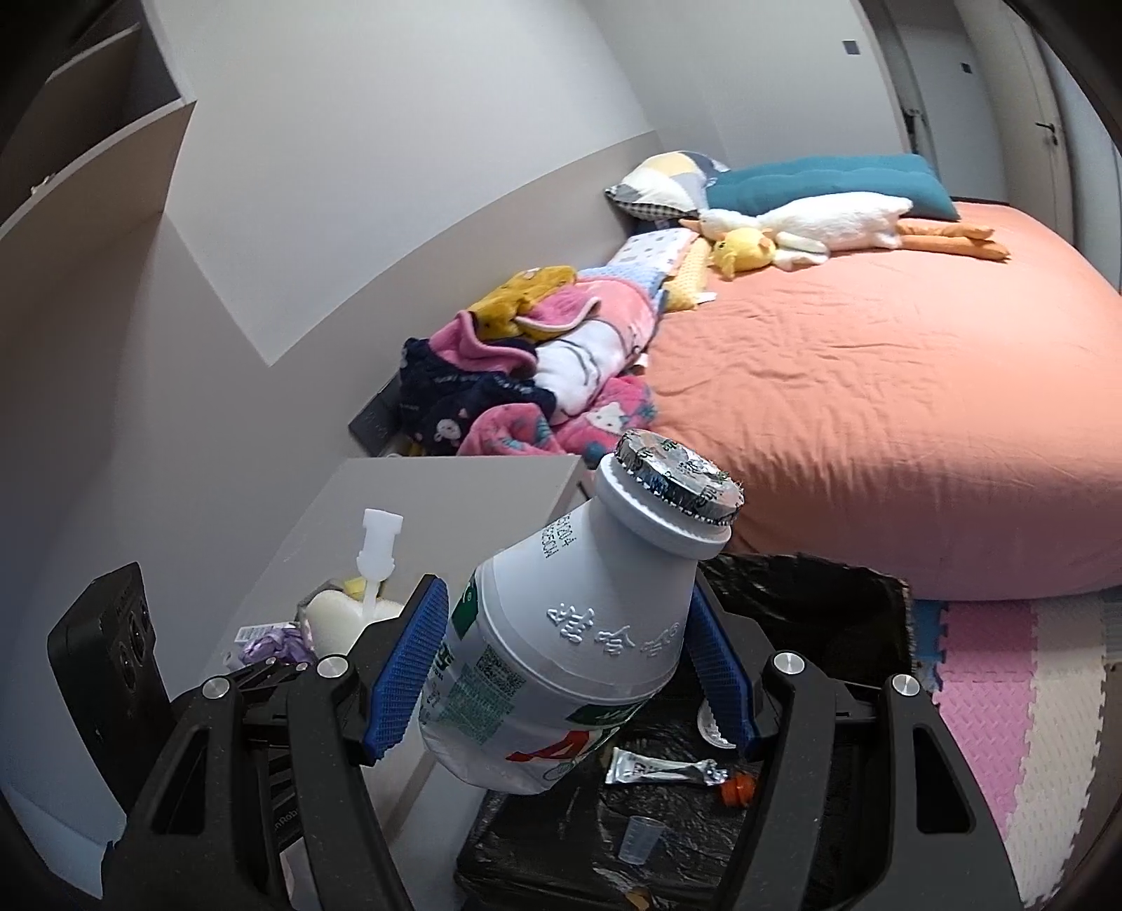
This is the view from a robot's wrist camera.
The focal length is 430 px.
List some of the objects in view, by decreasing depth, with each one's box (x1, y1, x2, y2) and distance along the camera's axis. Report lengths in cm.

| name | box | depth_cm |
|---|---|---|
| yellow plush toy | [711, 227, 776, 280] | 108.7 |
| pink blanket | [458, 375, 656, 468] | 77.4 |
| yellow plush toy | [468, 266, 576, 341] | 75.4 |
| white plastic wrapper | [605, 748, 729, 786] | 42.5 |

